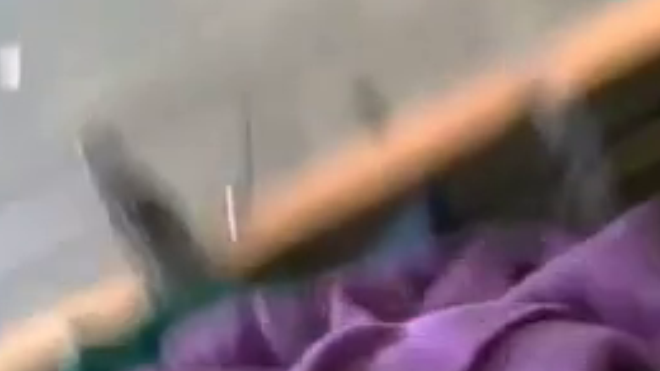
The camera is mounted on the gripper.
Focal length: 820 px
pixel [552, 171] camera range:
0.242 m.
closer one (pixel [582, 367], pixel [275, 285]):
Pixel [582, 367].
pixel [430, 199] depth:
0.248 m.
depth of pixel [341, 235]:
0.248 m.
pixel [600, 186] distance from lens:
0.238 m.
